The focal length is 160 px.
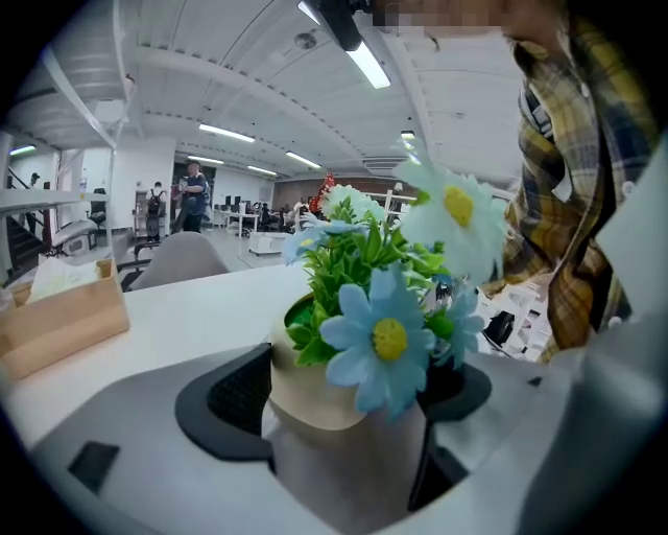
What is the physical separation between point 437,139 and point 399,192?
1.789 metres

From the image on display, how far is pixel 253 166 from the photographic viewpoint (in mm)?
4109

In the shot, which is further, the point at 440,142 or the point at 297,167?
the point at 297,167

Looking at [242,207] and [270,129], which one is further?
[242,207]

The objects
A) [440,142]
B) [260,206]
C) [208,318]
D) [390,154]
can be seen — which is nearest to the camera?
[208,318]

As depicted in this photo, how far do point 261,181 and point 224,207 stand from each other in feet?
4.716

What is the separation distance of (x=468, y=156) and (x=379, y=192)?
241.2cm

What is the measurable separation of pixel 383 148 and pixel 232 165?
462.9cm

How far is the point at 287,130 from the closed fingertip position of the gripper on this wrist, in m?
4.303

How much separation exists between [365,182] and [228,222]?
4.397 metres

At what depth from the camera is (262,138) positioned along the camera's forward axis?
10.493 ft

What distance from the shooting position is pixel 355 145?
330.3cm

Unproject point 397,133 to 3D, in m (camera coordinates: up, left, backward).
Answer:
(2.607, -1.171, -2.419)

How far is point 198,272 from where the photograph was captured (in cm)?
61.6

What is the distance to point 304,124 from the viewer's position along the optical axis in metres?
2.584

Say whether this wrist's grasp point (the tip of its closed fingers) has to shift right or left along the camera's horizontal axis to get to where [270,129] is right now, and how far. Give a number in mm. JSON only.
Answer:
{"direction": "left", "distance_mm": 1533}

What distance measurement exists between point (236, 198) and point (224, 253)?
90.34 inches

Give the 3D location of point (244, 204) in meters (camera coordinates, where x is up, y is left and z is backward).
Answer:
(1.776, 2.627, -3.937)

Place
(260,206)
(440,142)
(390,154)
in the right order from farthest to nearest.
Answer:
(260,206), (390,154), (440,142)

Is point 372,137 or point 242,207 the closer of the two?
point 372,137

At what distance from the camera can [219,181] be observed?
158.23 inches

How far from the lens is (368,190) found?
166.51 inches

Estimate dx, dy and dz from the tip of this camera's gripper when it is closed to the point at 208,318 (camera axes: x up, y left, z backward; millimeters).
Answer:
(-28, 210, -90)

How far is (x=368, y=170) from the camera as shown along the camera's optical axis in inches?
163.98

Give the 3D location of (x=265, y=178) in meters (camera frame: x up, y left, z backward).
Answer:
(2.756, 2.223, -4.279)

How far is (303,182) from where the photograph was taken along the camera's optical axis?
422.7 centimetres
